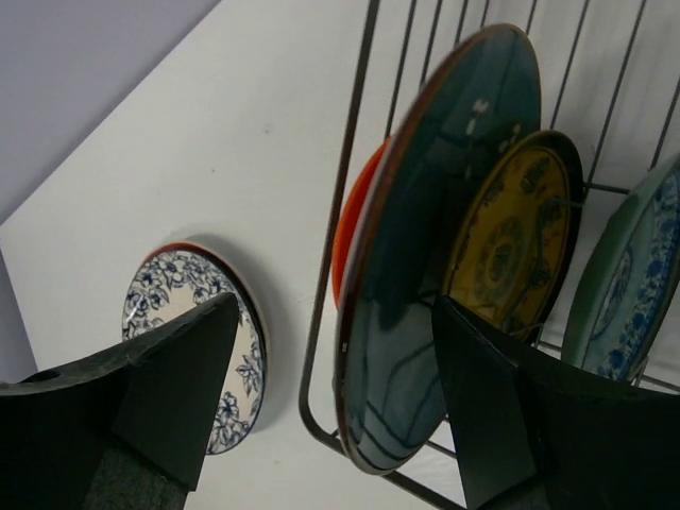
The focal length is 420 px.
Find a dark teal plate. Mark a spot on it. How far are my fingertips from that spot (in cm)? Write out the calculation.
Where the fingertips would meet: pixel (332, 305), depth: about 14.9 cm
Dark teal plate: pixel (478, 105), depth: about 15.4 cm
Forward = object depth - fingertip depth = 15.4 - 14.9 = 0.5 cm
Right of the fingertips: about 5.4 cm
Down from the fingertips: about -7.3 cm
Straight-line distance = sqrt(forward^2 + right^2 + down^2) = sqrt(0.5^2 + 5.4^2 + (-7.3)^2) = 9.1 cm
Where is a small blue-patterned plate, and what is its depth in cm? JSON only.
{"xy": [181, 275], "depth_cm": 44.3}
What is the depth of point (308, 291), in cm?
39.4
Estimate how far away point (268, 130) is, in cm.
39.9
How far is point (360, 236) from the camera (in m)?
0.12
